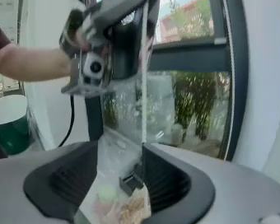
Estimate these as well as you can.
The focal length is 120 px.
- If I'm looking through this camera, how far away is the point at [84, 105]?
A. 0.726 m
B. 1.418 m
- A
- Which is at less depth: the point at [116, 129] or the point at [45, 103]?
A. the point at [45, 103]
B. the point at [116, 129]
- A
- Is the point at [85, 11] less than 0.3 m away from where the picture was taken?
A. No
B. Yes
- B
